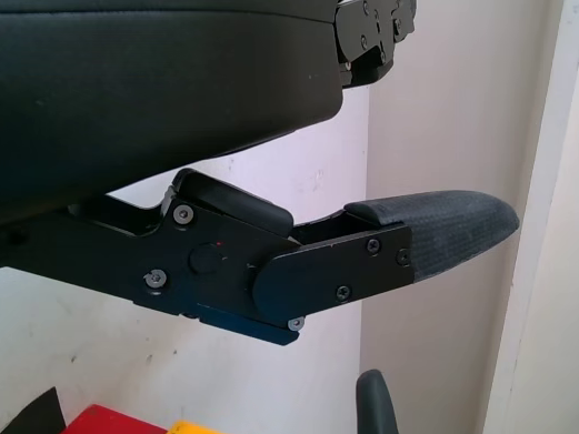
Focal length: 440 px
[request] Q: distance between pixel 570,58 and pixel 385,319?
Options: 860 millimetres | 420 millimetres
[reply] 420 millimetres
[request] Say the depth of pixel 435,379.
Options: 675 millimetres | 1193 millimetres
[reply] 675 millimetres
[request] From this vantage point, how far off is pixel 62,376?
Options: 290 millimetres | 70 millimetres | 181 millimetres | 112 millimetres
[reply] 181 millimetres
